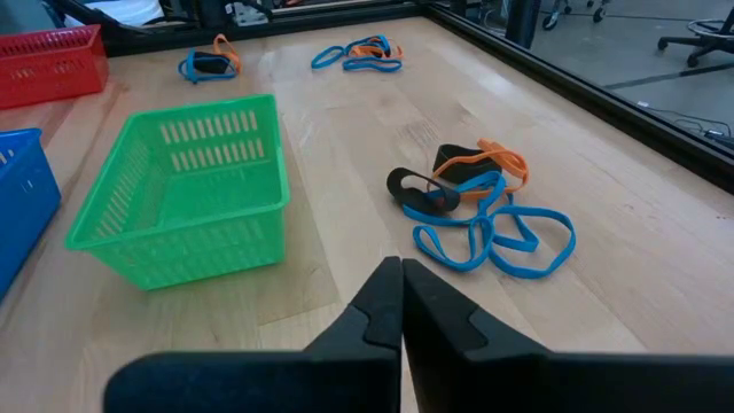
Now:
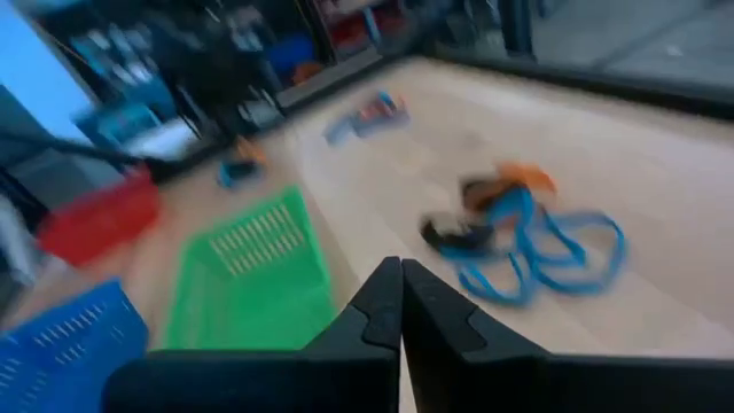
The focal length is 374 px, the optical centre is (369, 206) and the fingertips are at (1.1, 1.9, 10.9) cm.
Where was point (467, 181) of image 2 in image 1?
[445, 146]
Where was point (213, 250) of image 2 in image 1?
[161, 135]
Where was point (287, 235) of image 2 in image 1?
[247, 143]
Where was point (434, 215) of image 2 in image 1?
[404, 171]
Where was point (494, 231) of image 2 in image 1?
[460, 203]
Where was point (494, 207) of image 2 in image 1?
[465, 179]
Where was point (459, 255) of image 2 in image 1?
[419, 215]
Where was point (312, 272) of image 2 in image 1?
[270, 188]
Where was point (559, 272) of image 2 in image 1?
[508, 254]
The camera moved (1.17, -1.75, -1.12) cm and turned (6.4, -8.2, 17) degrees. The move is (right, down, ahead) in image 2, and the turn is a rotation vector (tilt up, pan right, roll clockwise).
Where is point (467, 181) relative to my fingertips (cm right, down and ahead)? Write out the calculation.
In image 1: (445, 146)
Lens distortion: small
Corrected for the turn = (445, 146) rotated by (-6.4, 8.2, -17) degrees = (485, 158)
Parallax in y = 158 - 181 = -23 px
Pixels from centre = 158 - 206 = -48 px
Depth = (focal length · move down - pixels from centre · move ahead) / parallax = (374 · (-1.75) - (-48) · (-1.12)) / (-23) = (-654.5 - 53.76) / (-23) = -708.26 / (-23) = 30.8 cm
Right of the camera = (x - centre x) · depth / focal length = (467 - 369) · 30.8 / 374 = 8.1 cm
Down from the camera = (y - centre y) · depth / focal length = (181 - 206) · 30.8 / 374 = -2.1 cm
Offset = (right, down, depth) - fingertips = (8.1, -2.1, 30.8) - (1.1, 1.9, 10.9) = (7.0, -4.0, 19.9) cm
Between the fingers? no
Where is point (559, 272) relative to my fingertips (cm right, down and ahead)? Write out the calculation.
In image 1: (508, 254)
Lens distortion: small
Corrected for the turn = (508, 254) rotated by (-6.4, 8.2, -17) degrees = (590, 246)
Parallax in x = 590 - 559 = 31 px
Pixels from centre = 590 - 369 = 221 px
Depth = (focal length · move right - pixels from centre · move ahead) / parallax = (374 · 1.17 - 221 · (-1.12)) / 31 = (437.58 - (-247.52)) / 31 = 685.1 / 31 = 22.1 cm
Right of the camera = (x - centre x) · depth / focal length = (559 - 369) · 22.1 / 374 = 11.2 cm
Down from the camera = (y - centre y) · depth / focal length = (272 - 206) · 22.1 / 374 = 3.9 cm
Offset = (right, down, depth) - fingertips = (11.2, 3.9, 22.1) - (1.1, 1.9, 10.9) = (10.1, 2.0, 11.2) cm
Between the fingers? no
